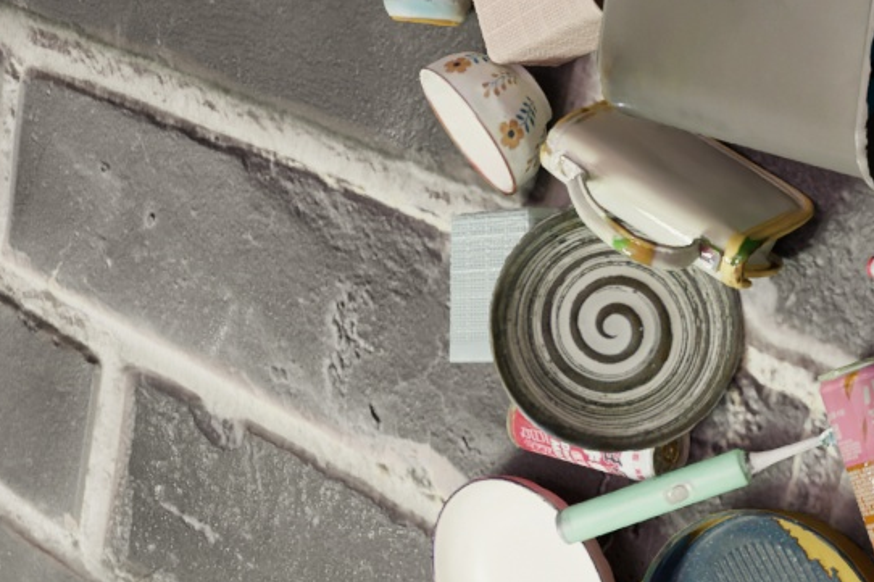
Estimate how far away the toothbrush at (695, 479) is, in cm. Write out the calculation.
Opposite edges: (558, 530), (833, 436)
Real span across the line of sight ≈ 20.1 cm
Span in the image = √((833 - 558)² + (530 - 436)²) = 291 px
Focal length ≈ 1480 px
Distance = focal length × real span / span in the image = 1480 × 20.1 / 291 = 102.2 cm
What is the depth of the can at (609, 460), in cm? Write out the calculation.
Opposite edges: (507, 427), (687, 458)
Real span across the line of sight ≈ 13.5 cm
Span in the image = √((687 - 507)² + (458 - 427)²) = 183 px
Distance = focal length × real span / span in the image = 1480 × 13.5 / 183 = 109.2 cm
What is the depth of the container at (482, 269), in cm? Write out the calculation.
Opposite edges: (517, 209), (452, 363)
Real span across the line of sight ≈ 12.4 cm
Span in the image = √((517 - 452)² + (363 - 209)²) = 167 px
Distance = focal length × real span / span in the image = 1480 × 12.4 / 167 = 109.9 cm
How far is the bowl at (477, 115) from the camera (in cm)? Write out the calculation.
Opposite edges: (446, 56), (530, 187)
Real span across the line of sight ≈ 11.6 cm
Span in the image = √((530 - 446)² + (187 - 56)²) = 156 px
Distance = focal length × real span / span in the image = 1480 × 11.6 / 156 = 110.1 cm
